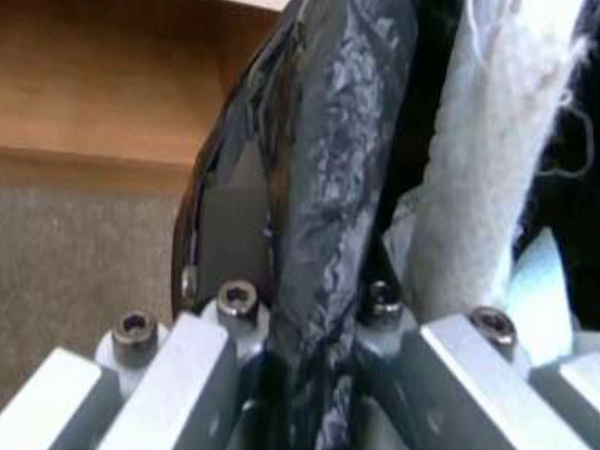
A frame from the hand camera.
Prompt: Give an estimate of the distance between the spot at 8,385 and the spot at 96,70. In cm, please.
Response: 33.3 cm

Prompt: Give an estimate of the distance between the spot at 158,243 and the spot at 18,95. In cm, please.
Response: 23.6 cm

Prompt: Give an estimate of the distance between the spot at 245,31 and the spot at 33,233. In cm, please.
Response: 34.2 cm

Prompt: camera to the spot at 8,385 distance pls
In cm, please.
Response: 54.3 cm

Prompt: what depth is the spot at 33,233 at
In cm, please.
Response: 62.2 cm

Prompt: Depth estimate for the spot at 36,105, please. In cm, please.
Response: 62.1 cm

Prompt: Find the depth of the spot at 245,31. In cm, please.
Response: 67.4 cm

Prompt: Is the spot at 158,243 more distant from the camera than 40 cm? Write 1 for yes and 0 for no.
Response: 1

